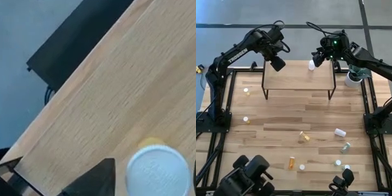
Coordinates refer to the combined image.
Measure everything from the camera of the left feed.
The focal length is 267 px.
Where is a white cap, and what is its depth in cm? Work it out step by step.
Pixel: (156, 177)
Edges: (129, 160), (186, 195)
Size in the image = √((186 - 129)² + (195 - 160)²) = 67 px
Physical size ≈ 2.7 cm
Distance = focal length × physical size / size in the image = 267 × 2.7 / 67 = 10.8 cm
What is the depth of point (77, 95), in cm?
16.6
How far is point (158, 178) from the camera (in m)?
0.105
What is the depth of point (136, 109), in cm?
16.3
